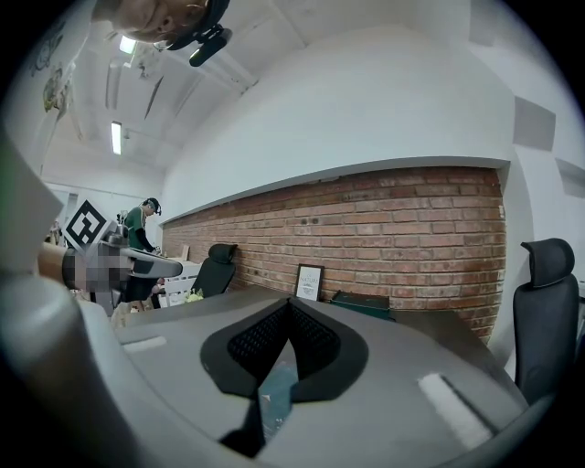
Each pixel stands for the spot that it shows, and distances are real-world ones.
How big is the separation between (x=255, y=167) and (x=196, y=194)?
1.000 meters

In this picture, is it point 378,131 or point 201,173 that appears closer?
point 378,131

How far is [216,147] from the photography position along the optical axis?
1.238 metres

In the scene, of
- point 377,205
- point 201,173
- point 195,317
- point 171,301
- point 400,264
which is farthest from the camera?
point 201,173

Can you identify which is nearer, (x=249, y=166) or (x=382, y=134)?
(x=382, y=134)

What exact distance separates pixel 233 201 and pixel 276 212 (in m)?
0.536

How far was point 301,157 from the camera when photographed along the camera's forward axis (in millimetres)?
678

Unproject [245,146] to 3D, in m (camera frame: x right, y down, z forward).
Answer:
(-0.354, -0.668, 0.947)

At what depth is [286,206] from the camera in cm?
88.0

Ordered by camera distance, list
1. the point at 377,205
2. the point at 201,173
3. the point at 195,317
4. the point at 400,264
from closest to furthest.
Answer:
the point at 195,317, the point at 400,264, the point at 377,205, the point at 201,173

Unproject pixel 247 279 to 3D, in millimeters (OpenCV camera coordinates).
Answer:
(-344, 374, 1030)

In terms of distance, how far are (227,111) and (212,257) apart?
166.5cm

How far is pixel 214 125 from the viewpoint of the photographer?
54.23 inches

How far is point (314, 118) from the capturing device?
2.112 feet

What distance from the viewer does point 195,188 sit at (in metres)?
1.434

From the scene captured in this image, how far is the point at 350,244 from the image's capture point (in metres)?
0.657

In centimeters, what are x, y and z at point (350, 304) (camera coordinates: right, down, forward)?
(24.0, 29.3, 49.0)

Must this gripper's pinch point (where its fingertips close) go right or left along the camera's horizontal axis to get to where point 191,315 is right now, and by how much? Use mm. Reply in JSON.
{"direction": "left", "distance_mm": 409}

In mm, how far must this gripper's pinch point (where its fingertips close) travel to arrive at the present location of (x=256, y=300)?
688

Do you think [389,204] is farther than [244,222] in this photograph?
No

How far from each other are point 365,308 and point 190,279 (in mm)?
1324

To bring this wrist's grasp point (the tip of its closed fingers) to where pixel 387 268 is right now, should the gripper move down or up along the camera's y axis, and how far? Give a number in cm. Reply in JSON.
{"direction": "down", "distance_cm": 11.7}

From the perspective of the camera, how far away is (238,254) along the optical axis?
3.630 ft

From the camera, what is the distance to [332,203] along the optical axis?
72.1cm

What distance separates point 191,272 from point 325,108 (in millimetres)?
1586

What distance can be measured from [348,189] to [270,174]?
18.19 inches

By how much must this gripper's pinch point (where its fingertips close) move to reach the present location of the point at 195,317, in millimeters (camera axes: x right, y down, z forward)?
(-384, 298, 335)
